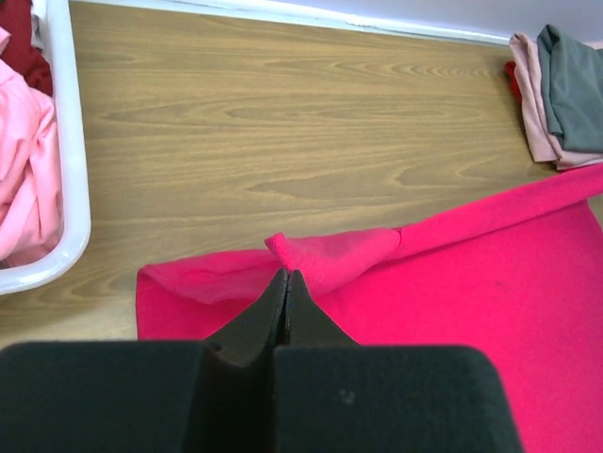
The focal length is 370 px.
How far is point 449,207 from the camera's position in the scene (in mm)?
476

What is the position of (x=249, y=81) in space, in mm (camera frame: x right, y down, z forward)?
(-64, -175, 432)

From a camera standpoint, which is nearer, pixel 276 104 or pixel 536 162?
pixel 276 104

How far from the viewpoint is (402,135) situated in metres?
0.49

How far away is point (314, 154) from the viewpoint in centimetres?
43.0

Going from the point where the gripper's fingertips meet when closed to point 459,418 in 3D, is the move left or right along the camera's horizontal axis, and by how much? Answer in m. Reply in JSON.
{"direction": "right", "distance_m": 0.019}

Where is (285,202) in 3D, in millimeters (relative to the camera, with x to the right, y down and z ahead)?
(-19, -31, 397)

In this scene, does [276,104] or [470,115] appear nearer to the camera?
[276,104]

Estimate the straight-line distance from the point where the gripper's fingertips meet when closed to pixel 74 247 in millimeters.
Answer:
150

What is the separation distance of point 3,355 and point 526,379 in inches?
20.14

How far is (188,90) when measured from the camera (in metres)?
0.40

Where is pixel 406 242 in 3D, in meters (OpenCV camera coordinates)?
(0.112, 0.012, 0.403)

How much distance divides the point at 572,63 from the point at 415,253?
426mm

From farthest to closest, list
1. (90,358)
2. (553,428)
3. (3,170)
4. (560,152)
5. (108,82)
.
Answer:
(560,152), (553,428), (108,82), (3,170), (90,358)

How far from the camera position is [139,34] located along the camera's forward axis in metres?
0.40

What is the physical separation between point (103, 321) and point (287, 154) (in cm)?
24.7

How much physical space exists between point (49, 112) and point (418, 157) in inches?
15.86

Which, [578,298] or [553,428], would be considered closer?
[553,428]

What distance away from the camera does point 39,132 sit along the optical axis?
0.24m

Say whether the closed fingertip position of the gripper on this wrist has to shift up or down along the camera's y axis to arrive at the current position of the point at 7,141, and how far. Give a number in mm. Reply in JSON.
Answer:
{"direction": "up", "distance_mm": 74}

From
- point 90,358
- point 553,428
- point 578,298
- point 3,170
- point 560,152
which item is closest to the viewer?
point 90,358

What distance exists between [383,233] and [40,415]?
0.34 m

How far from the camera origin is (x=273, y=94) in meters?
0.44

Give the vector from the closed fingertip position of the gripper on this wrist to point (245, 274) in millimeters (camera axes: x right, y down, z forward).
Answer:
(-48, 21, 192)

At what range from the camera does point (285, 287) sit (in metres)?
0.12

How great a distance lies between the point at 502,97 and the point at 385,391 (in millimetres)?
685

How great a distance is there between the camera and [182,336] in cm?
31.0
